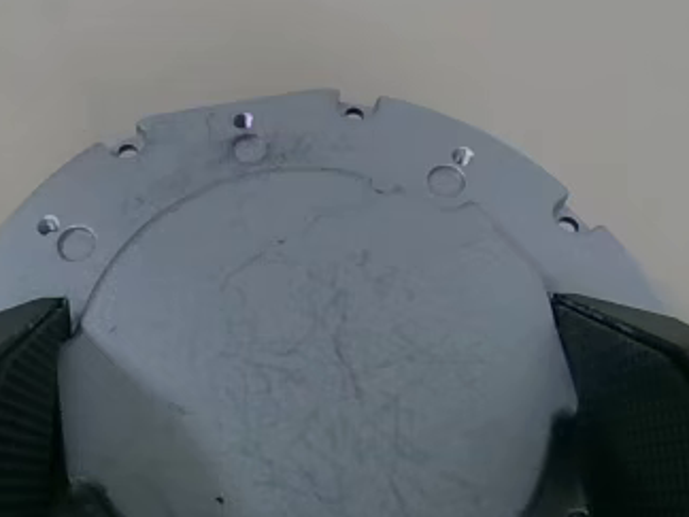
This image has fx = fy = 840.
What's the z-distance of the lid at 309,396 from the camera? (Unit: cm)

Around 9.0cm.

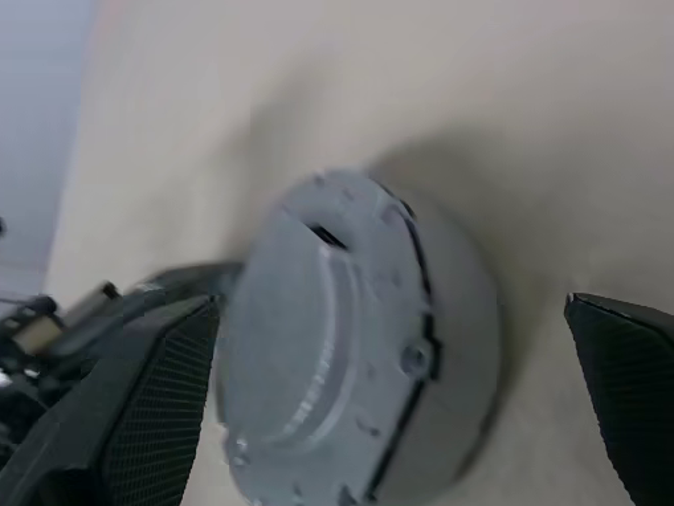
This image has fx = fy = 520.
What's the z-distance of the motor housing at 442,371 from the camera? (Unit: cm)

Around 10.8cm.

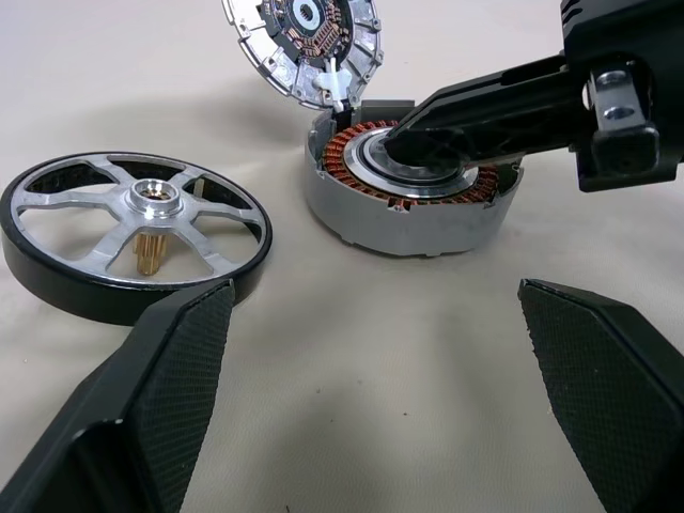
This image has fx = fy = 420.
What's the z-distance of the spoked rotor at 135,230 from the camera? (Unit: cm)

Around 13.1cm.

